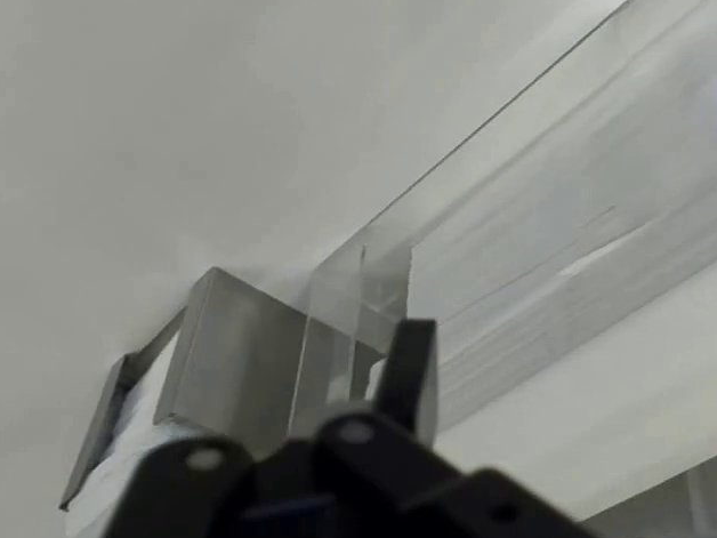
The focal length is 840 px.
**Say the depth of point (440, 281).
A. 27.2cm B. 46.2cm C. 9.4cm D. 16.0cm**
B. 46.2cm

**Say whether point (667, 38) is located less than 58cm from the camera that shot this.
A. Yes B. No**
A. Yes

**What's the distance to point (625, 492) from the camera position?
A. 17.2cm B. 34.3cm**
B. 34.3cm

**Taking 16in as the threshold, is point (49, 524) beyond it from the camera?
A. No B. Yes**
B. Yes

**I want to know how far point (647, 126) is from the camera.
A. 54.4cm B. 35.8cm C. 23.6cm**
B. 35.8cm

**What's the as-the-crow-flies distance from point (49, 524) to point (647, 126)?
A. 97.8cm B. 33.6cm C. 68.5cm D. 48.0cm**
C. 68.5cm

